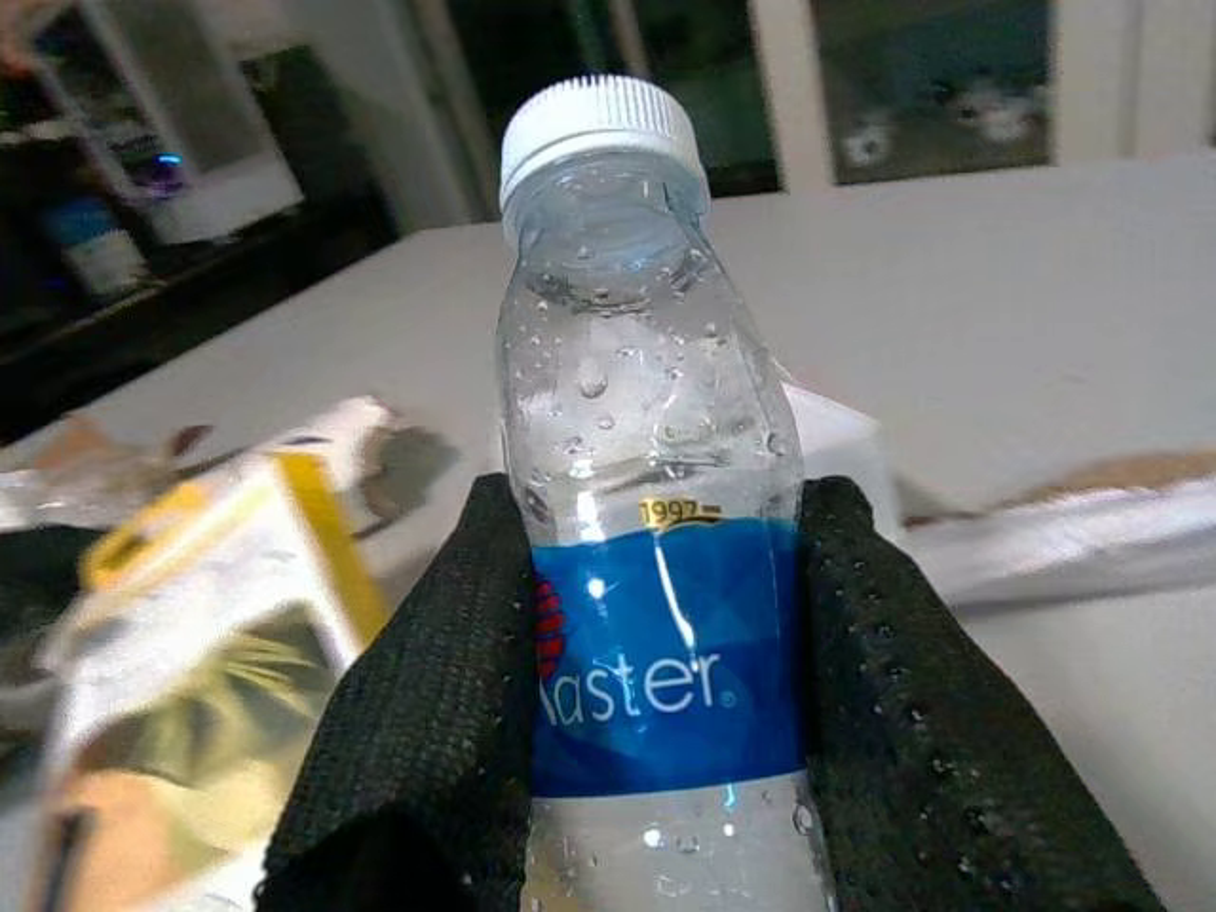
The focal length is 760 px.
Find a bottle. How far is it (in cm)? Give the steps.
Location: (652, 441)
Edge pixels: (518, 502), (798, 490)
Apparent size = sqrt((798 - 518)**2 + (502 - 490)**2) = 280 px
Actual size ~ 3.1 cm
Depth = focal length * actual size / apparent size = 760 * 3.1 / 280 = 8.4 cm
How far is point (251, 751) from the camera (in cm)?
16.1
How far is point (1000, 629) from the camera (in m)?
0.177
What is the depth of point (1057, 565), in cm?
16.9
